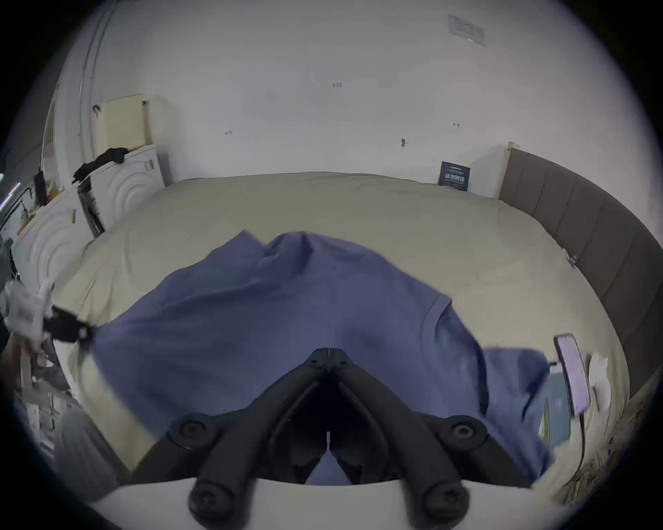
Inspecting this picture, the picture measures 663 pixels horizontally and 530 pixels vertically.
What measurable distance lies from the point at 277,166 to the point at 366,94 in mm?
614

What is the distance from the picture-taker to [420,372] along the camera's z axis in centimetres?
18.0

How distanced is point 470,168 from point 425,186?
37.2 cm

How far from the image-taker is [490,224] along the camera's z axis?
1.542ft

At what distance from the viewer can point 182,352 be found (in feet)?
0.602

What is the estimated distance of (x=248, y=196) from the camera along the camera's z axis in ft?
2.029

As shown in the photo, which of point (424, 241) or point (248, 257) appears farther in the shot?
point (424, 241)

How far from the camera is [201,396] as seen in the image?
14.8cm

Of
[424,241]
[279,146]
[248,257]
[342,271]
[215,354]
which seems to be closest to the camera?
[215,354]

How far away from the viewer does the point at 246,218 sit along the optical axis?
471mm

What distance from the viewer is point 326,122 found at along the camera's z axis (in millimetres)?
810

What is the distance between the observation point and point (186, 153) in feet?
3.162

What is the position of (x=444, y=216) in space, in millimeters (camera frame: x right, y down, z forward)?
(327, -140, 495)

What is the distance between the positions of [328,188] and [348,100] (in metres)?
0.528

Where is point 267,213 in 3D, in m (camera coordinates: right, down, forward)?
(-0.171, -0.139, 0.495)

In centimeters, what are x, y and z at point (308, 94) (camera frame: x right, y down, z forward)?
(-11.4, -84.5, 72.5)

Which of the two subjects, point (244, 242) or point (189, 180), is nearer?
point (244, 242)

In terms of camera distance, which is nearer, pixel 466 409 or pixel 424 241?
pixel 466 409

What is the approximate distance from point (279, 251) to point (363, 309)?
0.181 metres

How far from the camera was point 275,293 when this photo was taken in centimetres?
26.5

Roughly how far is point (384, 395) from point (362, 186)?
0.725m

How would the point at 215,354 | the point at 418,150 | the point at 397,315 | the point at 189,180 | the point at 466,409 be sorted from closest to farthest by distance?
the point at 466,409
the point at 215,354
the point at 397,315
the point at 418,150
the point at 189,180

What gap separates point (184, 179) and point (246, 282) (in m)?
1.345
